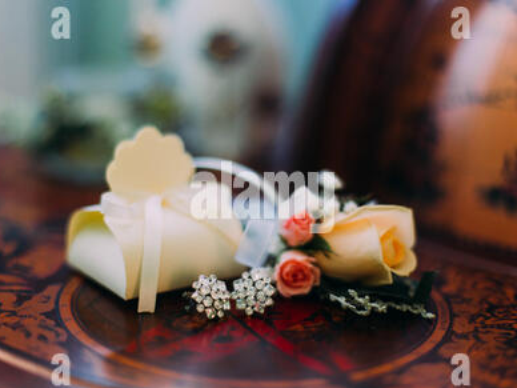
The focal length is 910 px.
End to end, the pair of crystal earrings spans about 4.0 centimeters.
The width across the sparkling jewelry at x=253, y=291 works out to 2.1 centimeters.
